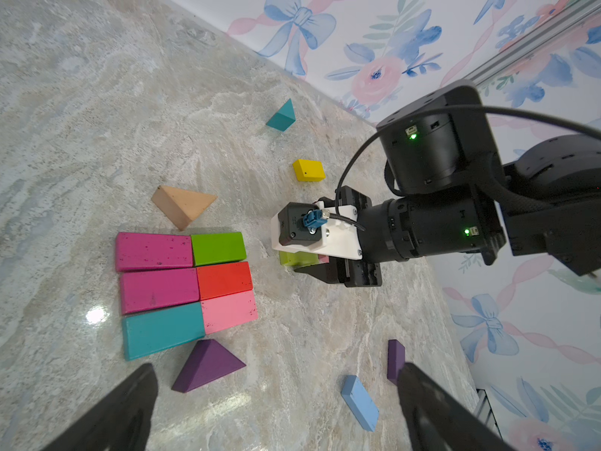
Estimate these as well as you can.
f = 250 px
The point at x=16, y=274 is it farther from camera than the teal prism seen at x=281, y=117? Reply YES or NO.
NO
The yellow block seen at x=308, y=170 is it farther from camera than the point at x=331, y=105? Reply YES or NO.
NO
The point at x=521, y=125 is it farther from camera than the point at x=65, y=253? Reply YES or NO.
YES
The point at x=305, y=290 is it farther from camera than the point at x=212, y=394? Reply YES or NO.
YES
